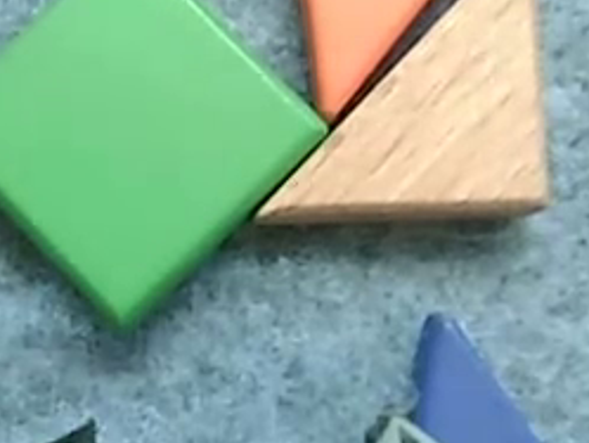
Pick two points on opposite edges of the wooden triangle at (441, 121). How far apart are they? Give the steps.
Real size ~ 2.4 cm
Endpoints: (390, 72), (534, 209)
Size in pixels = sqrt((534 - 390)**2 + (209 - 72)**2) = 199 px
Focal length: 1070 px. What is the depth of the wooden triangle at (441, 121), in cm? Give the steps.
Distance from the camera = focal length * real size / size in pixels = 1070 * 2.4 / 199 = 12.9 cm
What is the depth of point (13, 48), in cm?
12.9
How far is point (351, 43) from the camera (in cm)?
12.9
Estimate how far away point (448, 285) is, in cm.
13.5
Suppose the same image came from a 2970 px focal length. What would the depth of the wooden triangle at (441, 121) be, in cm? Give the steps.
Distance from the camera = focal length * real size / size in pixels = 2970 * 2.4 / 199 = 35.8 cm
